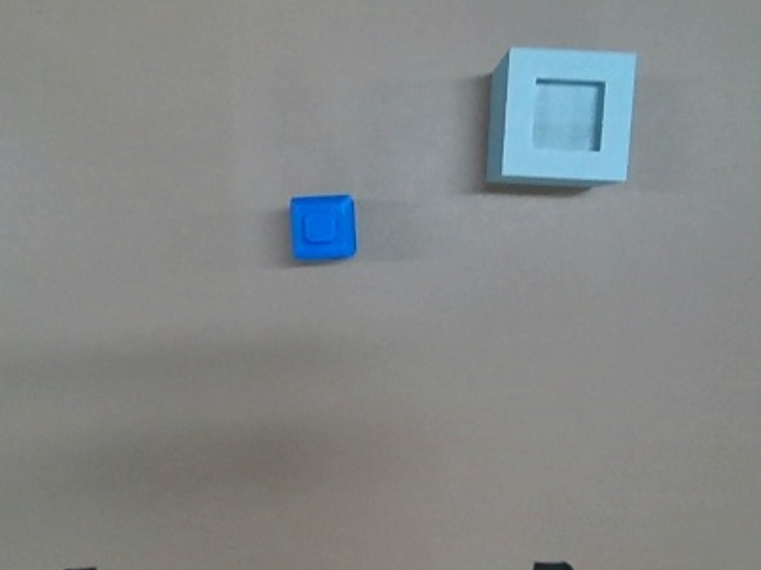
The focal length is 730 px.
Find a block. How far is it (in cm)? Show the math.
Location: (561, 101)
Endpoints: (557, 186), (564, 50)
Apparent span = √((564 - 557)² + (186 - 50)²) = 136 px
Real span ≈ 9.6 cm
Distance = focal length × real span / apparent span = 730 × 9.6 / 136 = 51.5 cm
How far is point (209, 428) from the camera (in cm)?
62.5
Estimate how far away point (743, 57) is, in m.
0.593
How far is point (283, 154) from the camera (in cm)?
60.3
